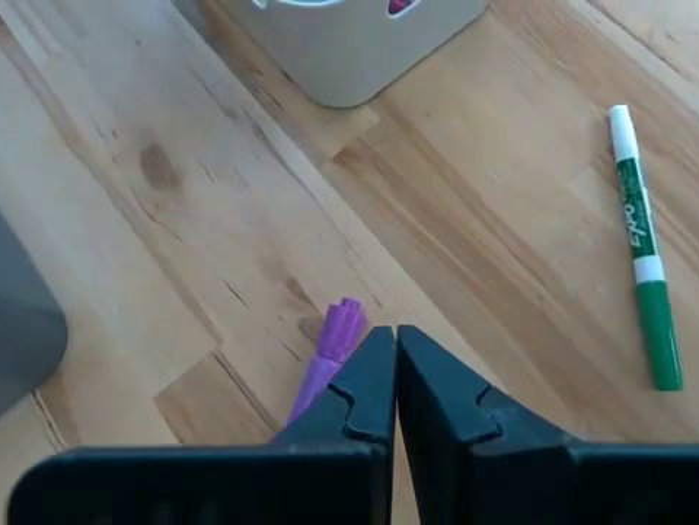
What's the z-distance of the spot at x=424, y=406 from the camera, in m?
Around 0.077 m
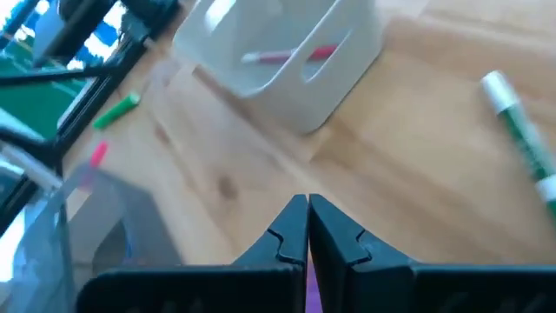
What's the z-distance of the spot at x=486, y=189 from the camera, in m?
Around 0.172 m
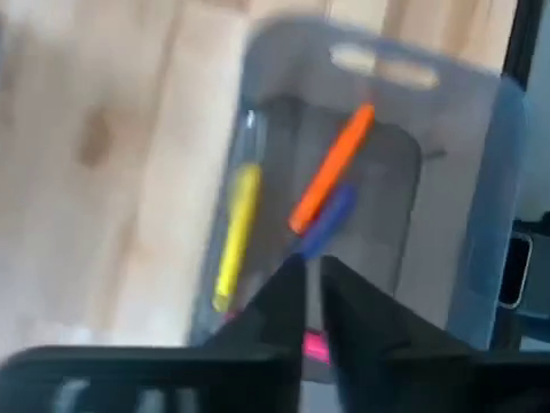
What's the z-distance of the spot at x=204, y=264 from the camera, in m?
Around 0.228 m
